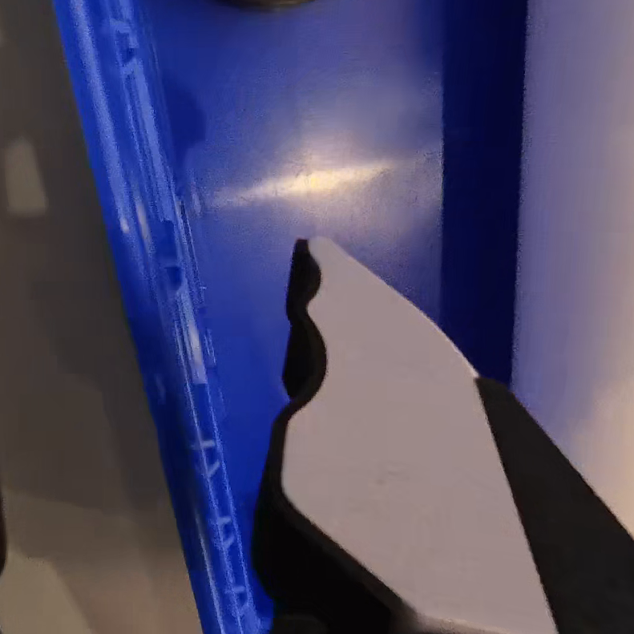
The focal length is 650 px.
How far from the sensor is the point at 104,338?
214 mm

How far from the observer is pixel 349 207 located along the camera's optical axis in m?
0.217

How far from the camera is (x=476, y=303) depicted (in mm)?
243

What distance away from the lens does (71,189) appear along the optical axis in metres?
0.190

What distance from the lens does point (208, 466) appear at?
0.499 ft

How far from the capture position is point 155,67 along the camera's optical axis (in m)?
0.178

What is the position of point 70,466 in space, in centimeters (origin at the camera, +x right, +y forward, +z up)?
(-9.4, 23.2, -5.7)

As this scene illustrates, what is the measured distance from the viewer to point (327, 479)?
0.079 meters

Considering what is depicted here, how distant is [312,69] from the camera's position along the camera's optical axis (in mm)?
195

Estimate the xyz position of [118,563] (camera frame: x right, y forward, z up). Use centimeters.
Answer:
(-8.2, 25.6, -10.0)

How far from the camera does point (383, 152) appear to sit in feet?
0.696
